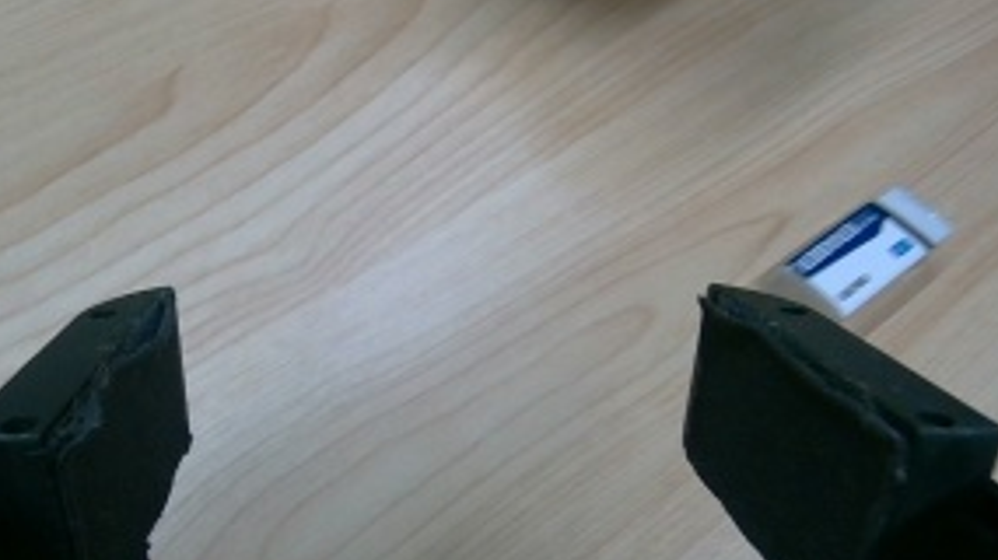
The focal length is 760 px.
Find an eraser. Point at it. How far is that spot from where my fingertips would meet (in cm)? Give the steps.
Where the fingertips would meet: at (422, 324), depth ≈ 10.8 cm
Eraser: at (859, 253), depth ≈ 17.2 cm
Forward = object depth - fingertip depth = 17.2 - 10.8 = 6.4 cm
Right of the fingertips ≈ 10.2 cm
Down from the fingertips ≈ -1.9 cm
Distance = sqrt(forward^2 + right^2 + down^2) = sqrt(6.4^2 + 10.2^2 + (-1.9)^2) = 12.2 cm
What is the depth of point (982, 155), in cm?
20.3
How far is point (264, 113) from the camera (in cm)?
20.2
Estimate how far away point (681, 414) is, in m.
0.164
